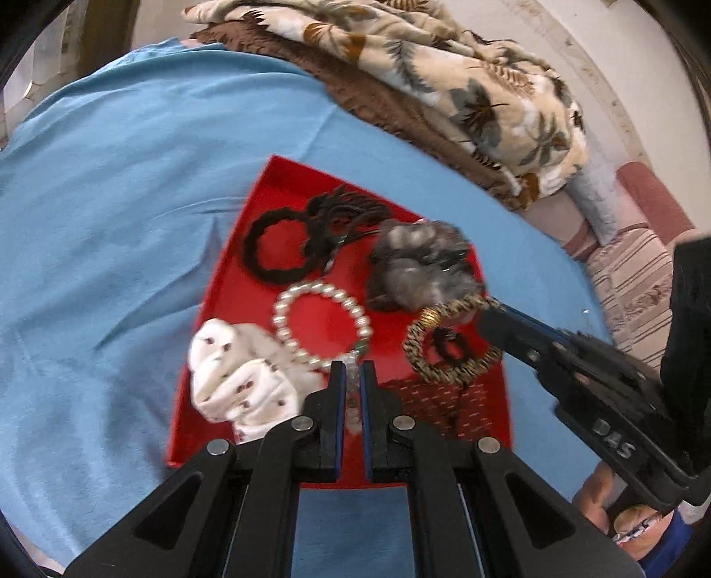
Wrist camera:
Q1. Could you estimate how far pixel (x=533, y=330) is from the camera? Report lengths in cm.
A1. Pixel (x=533, y=330) sits 11.2cm from the camera.

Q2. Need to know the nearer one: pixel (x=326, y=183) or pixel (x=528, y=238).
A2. Of pixel (x=326, y=183) and pixel (x=528, y=238), the lower depth value goes to pixel (x=326, y=183).

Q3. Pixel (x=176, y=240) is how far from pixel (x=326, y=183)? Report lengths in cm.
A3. From pixel (x=326, y=183) to pixel (x=176, y=240) it is 13.9cm.

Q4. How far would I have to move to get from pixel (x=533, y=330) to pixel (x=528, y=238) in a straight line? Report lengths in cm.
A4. From pixel (x=533, y=330) to pixel (x=528, y=238) it is 54.5cm.

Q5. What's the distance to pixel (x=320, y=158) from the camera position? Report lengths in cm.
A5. In camera coordinates, pixel (x=320, y=158) has a depth of 29.8cm.

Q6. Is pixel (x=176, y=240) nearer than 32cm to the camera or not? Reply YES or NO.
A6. YES

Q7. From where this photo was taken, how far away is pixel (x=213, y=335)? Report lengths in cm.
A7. From the viewpoint of this photo, pixel (x=213, y=335) is 10.4cm away.

